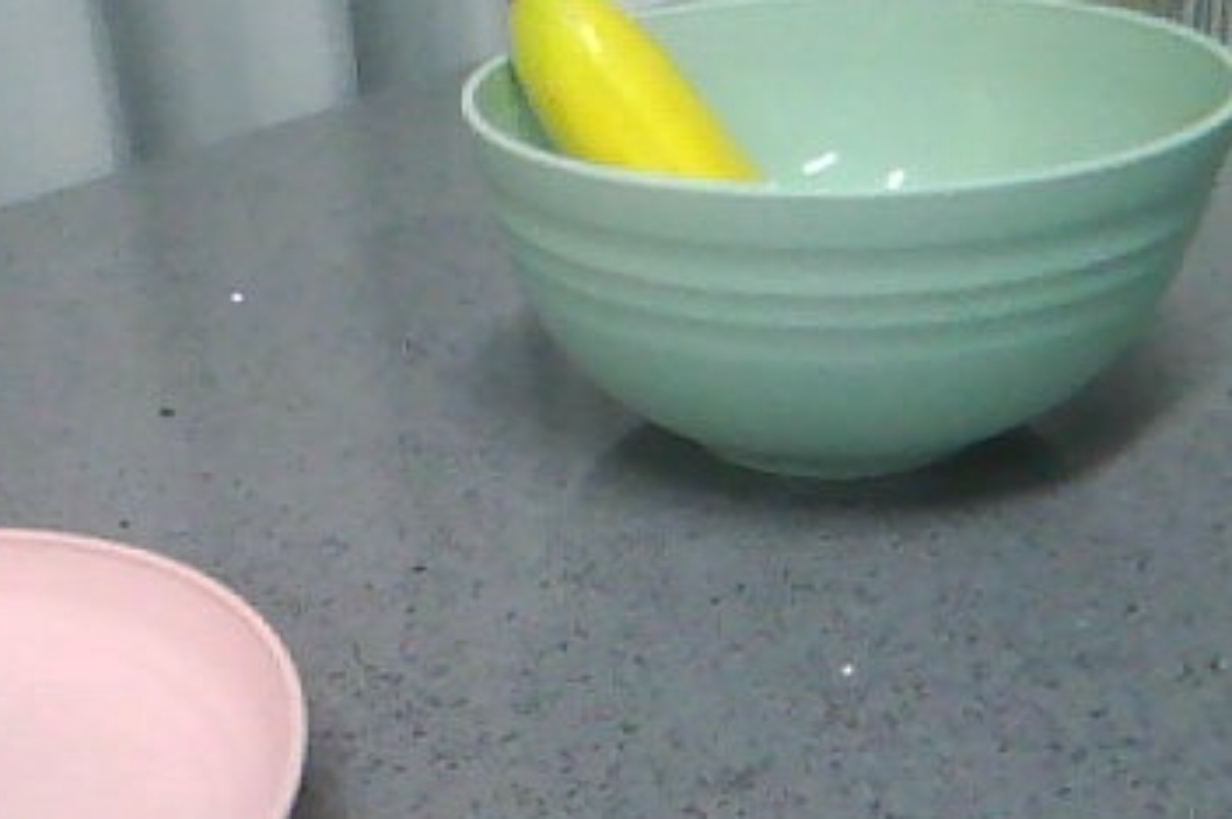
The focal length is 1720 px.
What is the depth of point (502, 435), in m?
0.490
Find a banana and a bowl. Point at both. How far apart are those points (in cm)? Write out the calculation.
Banana: at (610, 96), depth ≈ 45.8 cm
Bowl: at (911, 358), depth ≈ 38.5 cm
Offset in the image plane ≈ 10.2 cm
Depth offset = 45.8 - 38.5 = 7.3 cm
Distance = √(offset in the image plane² + depth offset²) = √(10.2² + 7.3²) = 12.5 cm
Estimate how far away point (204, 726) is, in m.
0.353
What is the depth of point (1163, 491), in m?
0.441
